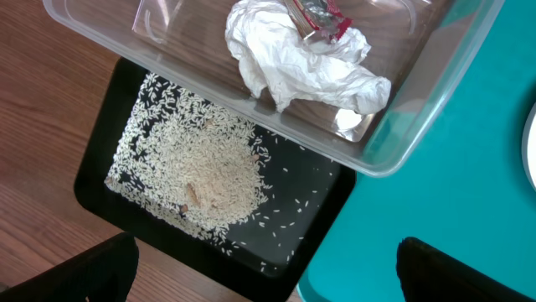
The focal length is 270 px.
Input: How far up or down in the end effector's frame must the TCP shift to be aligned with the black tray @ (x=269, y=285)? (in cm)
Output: down 21.1 cm
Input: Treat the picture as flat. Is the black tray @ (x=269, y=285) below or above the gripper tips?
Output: below
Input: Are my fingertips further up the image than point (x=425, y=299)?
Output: yes
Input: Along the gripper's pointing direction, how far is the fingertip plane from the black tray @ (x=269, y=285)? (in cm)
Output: 14.8 cm
